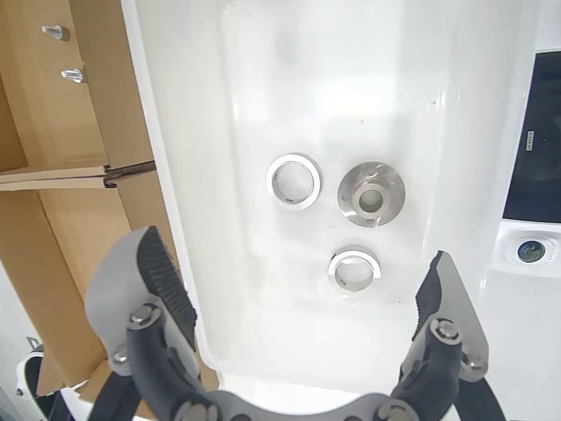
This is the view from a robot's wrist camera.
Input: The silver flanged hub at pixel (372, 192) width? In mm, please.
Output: 55 mm
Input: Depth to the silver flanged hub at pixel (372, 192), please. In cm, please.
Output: 21.6 cm
